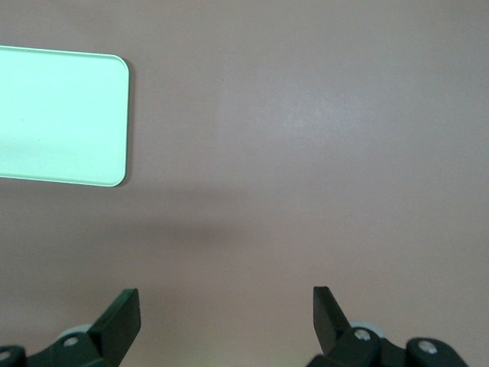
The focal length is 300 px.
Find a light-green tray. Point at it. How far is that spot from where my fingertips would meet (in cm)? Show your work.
Where the fingertips would meet: pixel (226, 292), depth ≈ 16.4 cm
Light-green tray: pixel (63, 99), depth ≈ 60.2 cm
Forward = object depth - fingertip depth = 60.2 - 16.4 = 43.8 cm
Right of the fingertips ≈ -36.4 cm
Down from the fingertips ≈ -23.6 cm
Total distance = √(forward² + right² + down²) = √(43.8² + (-36.4)² + (-23.6)²) = 61.6 cm
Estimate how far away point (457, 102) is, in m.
0.581
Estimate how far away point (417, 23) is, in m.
0.566
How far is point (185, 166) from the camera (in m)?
0.615
